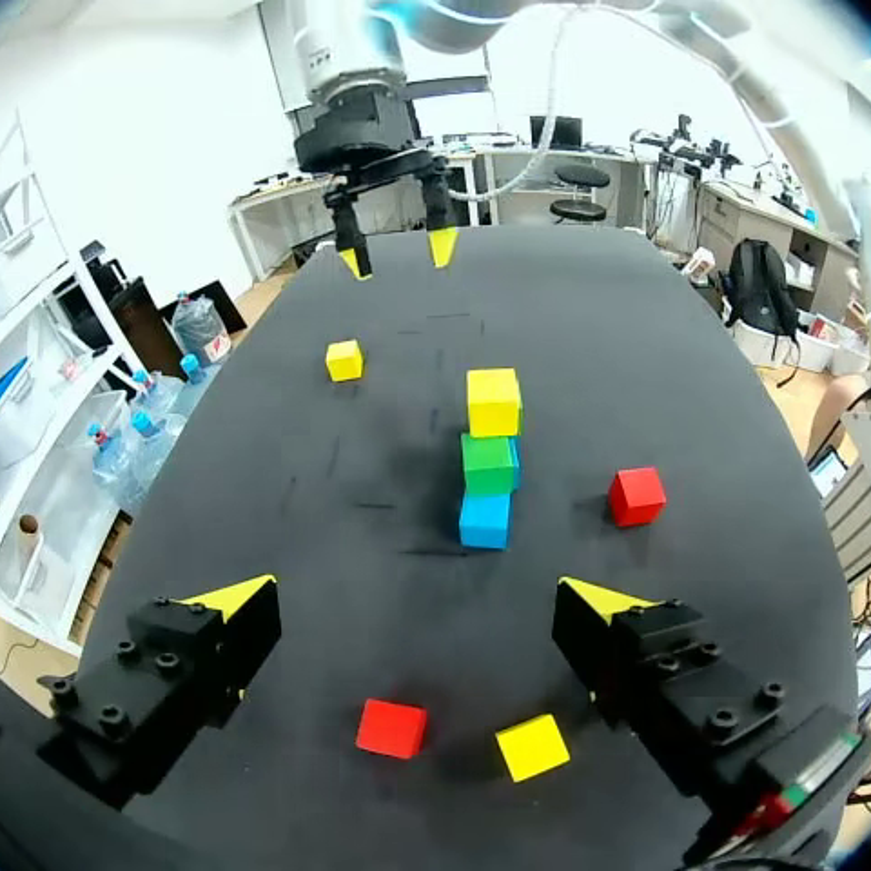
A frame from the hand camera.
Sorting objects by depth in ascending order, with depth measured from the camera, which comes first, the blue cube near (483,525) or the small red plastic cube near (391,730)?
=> the small red plastic cube
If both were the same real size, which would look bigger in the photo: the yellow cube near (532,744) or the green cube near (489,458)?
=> the yellow cube
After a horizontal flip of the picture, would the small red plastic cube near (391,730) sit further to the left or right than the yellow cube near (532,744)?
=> right
